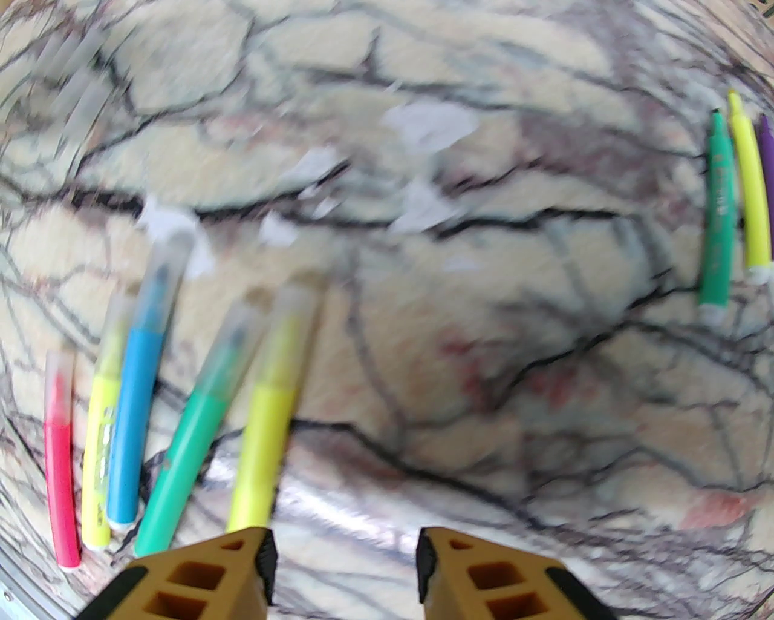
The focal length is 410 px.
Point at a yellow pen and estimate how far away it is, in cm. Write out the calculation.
Location: (294, 310)
Opposite edges: (252, 398), (293, 408)
Apparent size = sqrt((293 - 252)**2 + (408 - 398)**2) = 42 px
Real size ~ 1.5 cm
Depth = focal length * real size / apparent size = 410 * 1.5 / 42 = 14.6 cm
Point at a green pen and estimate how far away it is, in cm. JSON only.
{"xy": [230, 356], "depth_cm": 14.9}
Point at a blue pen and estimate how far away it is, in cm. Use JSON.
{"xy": [167, 263], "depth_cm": 15.5}
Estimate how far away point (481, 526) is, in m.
0.134
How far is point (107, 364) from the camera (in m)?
0.147
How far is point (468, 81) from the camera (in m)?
0.145
